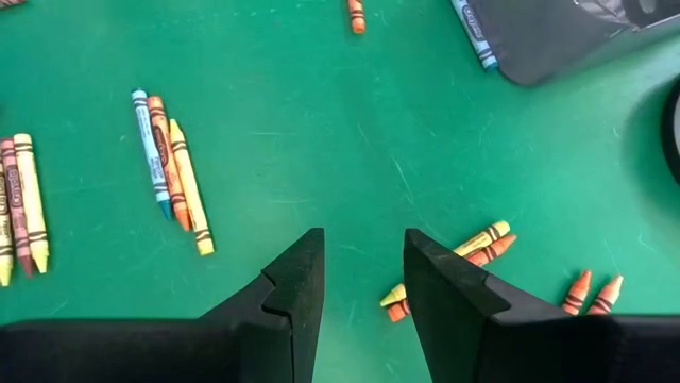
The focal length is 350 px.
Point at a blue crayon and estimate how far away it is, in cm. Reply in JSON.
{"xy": [138, 95], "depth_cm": 22.9}
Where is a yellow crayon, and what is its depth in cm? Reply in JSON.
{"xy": [199, 221], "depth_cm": 21.5}
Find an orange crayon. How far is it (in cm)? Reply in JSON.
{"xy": [577, 294], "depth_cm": 20.6}
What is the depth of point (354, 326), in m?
0.210
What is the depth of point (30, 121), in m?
0.235
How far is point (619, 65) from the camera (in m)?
0.237
